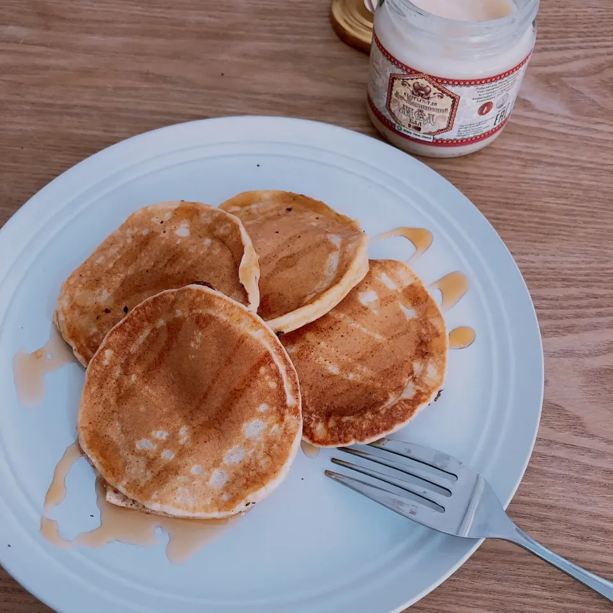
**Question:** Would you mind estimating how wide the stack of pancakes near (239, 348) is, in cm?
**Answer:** 15.8 centimeters wide.

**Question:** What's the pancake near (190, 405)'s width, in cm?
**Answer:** About 9.8 centimeters.

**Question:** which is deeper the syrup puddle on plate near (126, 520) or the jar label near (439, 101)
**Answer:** The jar label sits farther back.

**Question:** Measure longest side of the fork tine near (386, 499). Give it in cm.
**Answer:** It's about 5.1 centimeters long.

